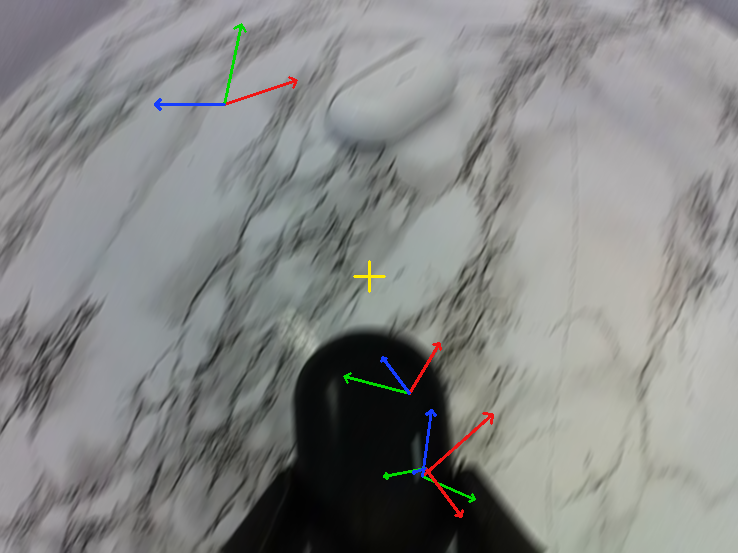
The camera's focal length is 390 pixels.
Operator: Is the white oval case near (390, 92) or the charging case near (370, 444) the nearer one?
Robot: The charging case.
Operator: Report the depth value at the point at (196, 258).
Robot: 14.5cm.
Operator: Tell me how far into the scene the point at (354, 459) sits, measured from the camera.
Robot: 8.0cm.
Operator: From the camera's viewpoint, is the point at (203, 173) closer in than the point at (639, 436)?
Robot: No.
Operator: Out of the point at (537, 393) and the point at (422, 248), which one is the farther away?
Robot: The point at (422, 248).
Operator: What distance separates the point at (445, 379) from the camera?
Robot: 12.3cm.
